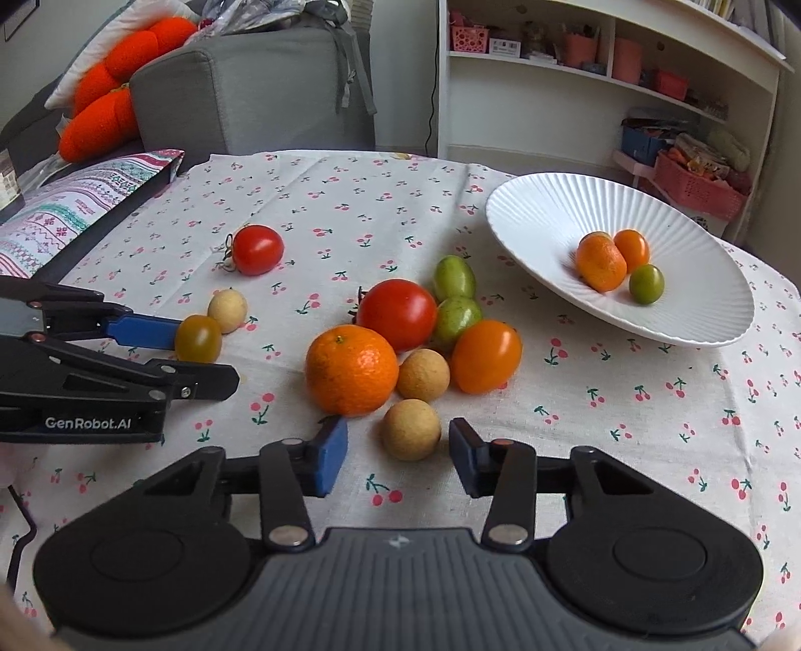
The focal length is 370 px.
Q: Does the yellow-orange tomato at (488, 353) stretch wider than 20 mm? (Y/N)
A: Y
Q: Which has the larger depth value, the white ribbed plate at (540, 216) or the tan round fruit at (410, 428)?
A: white ribbed plate
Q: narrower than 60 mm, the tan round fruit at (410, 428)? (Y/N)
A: Y
